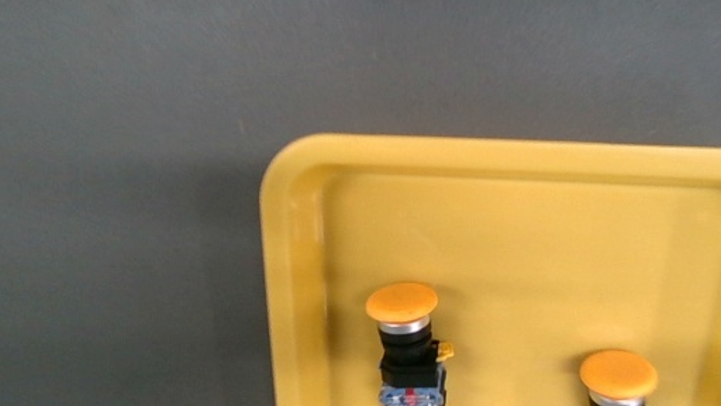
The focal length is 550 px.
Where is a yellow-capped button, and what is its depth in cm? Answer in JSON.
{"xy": [616, 374], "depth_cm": 29.0}
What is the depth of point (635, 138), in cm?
27.1
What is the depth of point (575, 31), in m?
0.259
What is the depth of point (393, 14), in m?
0.270
